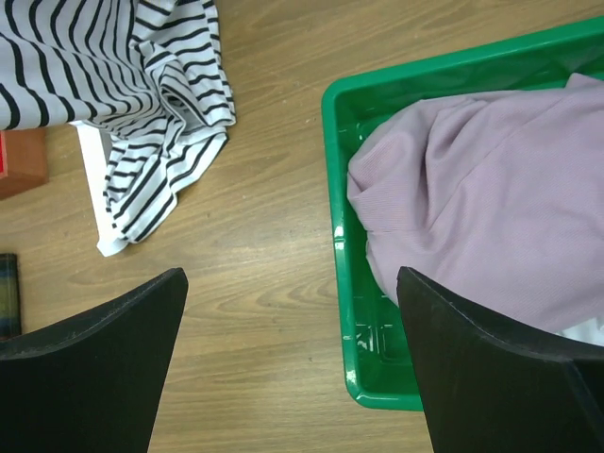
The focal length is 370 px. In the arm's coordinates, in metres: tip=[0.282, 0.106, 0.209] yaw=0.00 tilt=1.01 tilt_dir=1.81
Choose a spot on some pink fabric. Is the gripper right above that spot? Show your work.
Pink fabric: at (477, 189)
Where the gripper would land: (371, 270)
Offset right in the picture ≈ 0.081 m
Offset up in the picture ≈ 0.057 m
Picture right, in the arm's axes = (cos(yaw), sin(yaw)) = (cos(0.00), sin(0.00)) = (1.000, 0.000)
Picture up, in the arm's axes = (-sin(yaw), cos(yaw)) = (0.000, 1.000)
Move = offset right · picture right + offset up · picture up = 0.081 · (1.000, 0.000) + 0.057 · (0.000, 1.000) = (0.081, 0.057) m
New position = tip + move = (0.282, 0.106) + (0.081, 0.057) = (0.363, 0.163) m
Distance to move = √(0.081² + 0.057²) = 0.099 m
Lined up (within 0.02 m)? 0.099 ≥ 0.02, so no
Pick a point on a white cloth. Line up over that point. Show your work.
White cloth: at (130, 68)
Where the gripper would land: (371, 270)
Offset right in the picture ≈ -0.237 m
Offset up in the picture ≈ 0.209 m
Picture right, in the arm's axes = (cos(yaw), sin(yaw)) = (cos(0.00), sin(0.00)) = (1.000, 0.000)
Picture up, in the arm's axes = (-sin(yaw), cos(yaw)) = (0.000, 1.000)
Move = offset right · picture right + offset up · picture up = -0.237 · (1.000, 0.000) + 0.209 · (0.000, 1.000) = (-0.237, 0.209) m
New position = tip + move = (0.282, 0.106) + (-0.237, 0.209) = (0.045, 0.315) m
Distance to move = √((-0.237)² + 0.209²) = 0.316 m
Lined up already (within 0.02 m)? 0.316 ≥ 0.02, so no
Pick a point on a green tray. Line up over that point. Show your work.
Green tray: at (540, 60)
Where the gripper would land: (371, 270)
Offset right in the picture ≈ 0.127 m
Offset up in the picture ≈ 0.144 m
Picture right, in the arm's axes = (cos(yaw), sin(yaw)) = (cos(0.00), sin(0.00)) = (1.000, 0.000)
Picture up, in the arm's axes = (-sin(yaw), cos(yaw)) = (0.000, 1.000)
Move = offset right · picture right + offset up · picture up = 0.127 · (1.000, 0.000) + 0.144 · (0.000, 1.000) = (0.127, 0.144) m
New position = tip + move = (0.282, 0.106) + (0.127, 0.144) = (0.409, 0.250) m
Distance to move = √(0.127² + 0.144²) = 0.192 m
Lined up already (within 0.02 m)? 0.192 ≥ 0.02, so no
